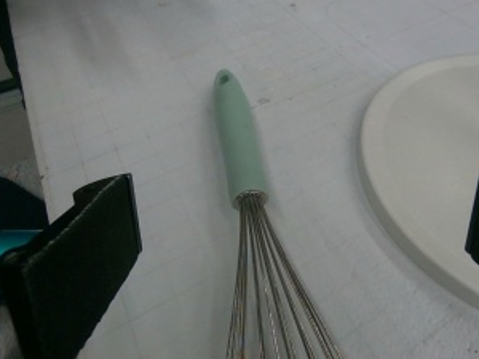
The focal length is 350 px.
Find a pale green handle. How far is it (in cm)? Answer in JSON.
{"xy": [240, 145], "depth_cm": 20.8}
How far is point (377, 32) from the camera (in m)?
0.32
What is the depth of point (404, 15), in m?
0.33
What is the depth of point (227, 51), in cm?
30.8
